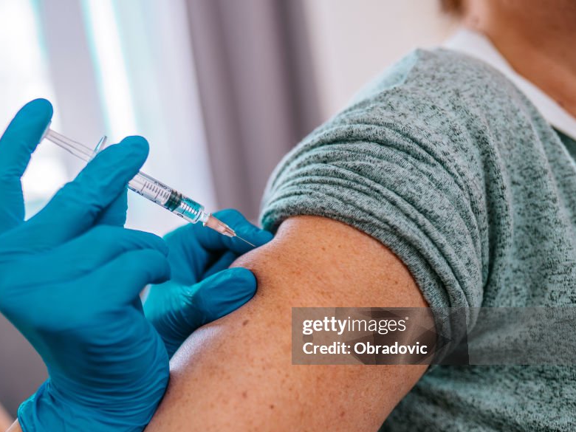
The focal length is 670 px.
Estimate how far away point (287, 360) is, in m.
0.313
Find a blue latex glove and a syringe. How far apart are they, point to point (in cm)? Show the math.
Blue latex glove: at (76, 303), depth ≈ 29.6 cm
Syringe: at (151, 188), depth ≈ 35.8 cm
Difference across the image ≈ 6.2 cm
Depth difference = 35.8 − 29.6 = 6.2 cm
Distance = √(difference across the image² + depth difference²) = √(6.2² + 6.2²) = 8.8 cm
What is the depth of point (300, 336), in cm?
31.7
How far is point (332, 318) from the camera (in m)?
0.321
